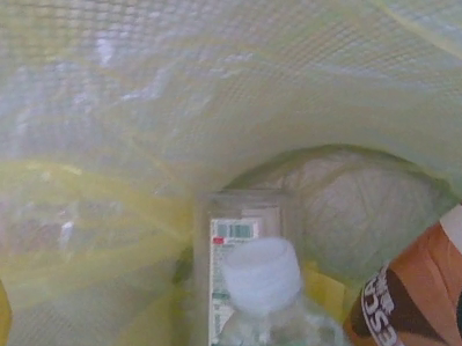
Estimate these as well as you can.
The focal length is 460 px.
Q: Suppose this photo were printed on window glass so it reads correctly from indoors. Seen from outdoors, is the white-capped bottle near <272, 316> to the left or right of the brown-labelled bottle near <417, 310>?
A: Right
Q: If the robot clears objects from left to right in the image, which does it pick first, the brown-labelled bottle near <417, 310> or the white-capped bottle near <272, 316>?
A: The white-capped bottle
